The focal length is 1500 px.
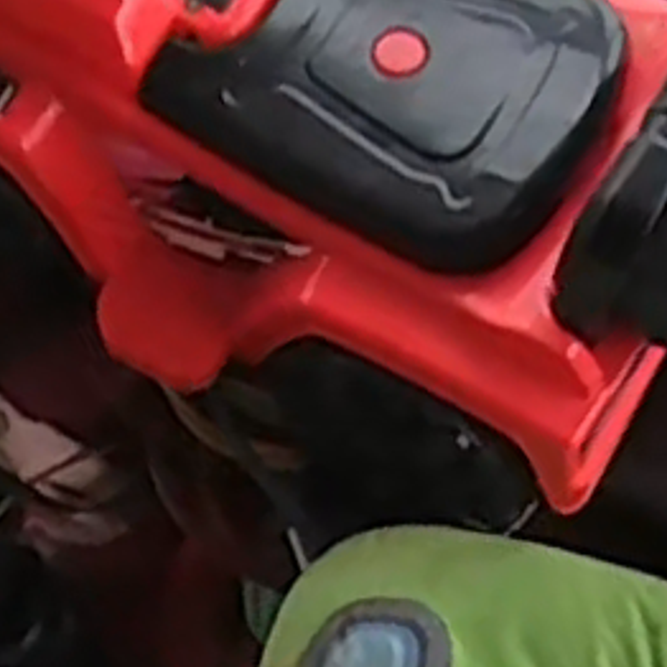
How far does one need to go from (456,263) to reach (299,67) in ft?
0.465

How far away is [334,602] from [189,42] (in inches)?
12.98

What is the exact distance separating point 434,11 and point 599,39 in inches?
3.76

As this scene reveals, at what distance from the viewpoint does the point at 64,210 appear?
913mm

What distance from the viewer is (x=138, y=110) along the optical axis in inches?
33.95

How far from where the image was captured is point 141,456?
1.035 meters

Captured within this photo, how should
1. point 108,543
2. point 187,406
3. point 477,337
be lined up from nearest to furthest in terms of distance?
point 477,337 → point 187,406 → point 108,543

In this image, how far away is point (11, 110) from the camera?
88.5cm

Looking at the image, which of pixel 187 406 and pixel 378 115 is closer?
pixel 378 115

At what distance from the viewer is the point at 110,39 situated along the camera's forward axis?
0.846 meters

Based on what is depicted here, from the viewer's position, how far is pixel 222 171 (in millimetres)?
860

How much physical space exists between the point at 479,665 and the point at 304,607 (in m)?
0.107

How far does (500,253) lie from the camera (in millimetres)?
800

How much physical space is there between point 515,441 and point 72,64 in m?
0.330

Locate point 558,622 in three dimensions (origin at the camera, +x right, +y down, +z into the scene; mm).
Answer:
(129, 165, 854)

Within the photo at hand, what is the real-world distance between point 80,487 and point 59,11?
0.389m

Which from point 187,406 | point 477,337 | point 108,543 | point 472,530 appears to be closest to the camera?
point 477,337

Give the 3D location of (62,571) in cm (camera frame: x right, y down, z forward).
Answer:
(-20.1, 17.7, 112.5)

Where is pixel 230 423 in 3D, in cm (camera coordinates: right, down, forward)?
(-6.8, 6.0, 99.5)

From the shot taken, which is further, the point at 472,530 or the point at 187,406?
the point at 187,406

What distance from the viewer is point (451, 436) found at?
0.867m

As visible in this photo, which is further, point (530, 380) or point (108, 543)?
point (108, 543)

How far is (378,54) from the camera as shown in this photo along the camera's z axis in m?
0.852
